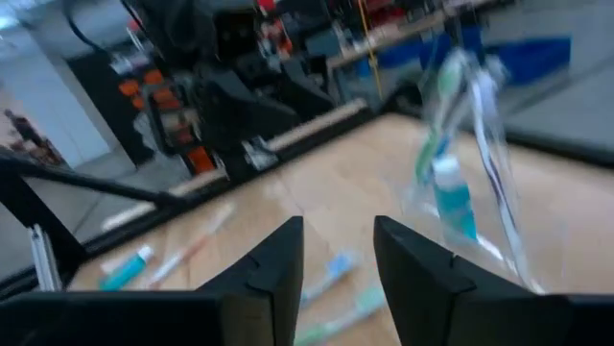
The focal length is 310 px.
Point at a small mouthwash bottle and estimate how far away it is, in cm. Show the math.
Pixel: (453, 196)
Opposite edges: (437, 201), (470, 195)
Span in the image = sqrt((470 - 437)^2 + (201 - 195)^2) = 34 px
Physical span ≈ 3.0 cm
Distance = focal length * physical span / span in the image = 310 * 3.0 / 34 = 27.4 cm
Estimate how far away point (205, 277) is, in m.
0.43
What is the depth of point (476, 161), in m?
0.44
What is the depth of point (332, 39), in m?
2.17
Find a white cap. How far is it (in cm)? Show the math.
Pixel: (446, 166)
Opposite edges: (441, 157), (452, 186)
Span in the image = sqrt((452 - 441)^2 + (186 - 157)^2) = 31 px
Physical span ≈ 2.9 cm
Distance = focal length * physical span / span in the image = 310 * 2.9 / 31 = 29.0 cm
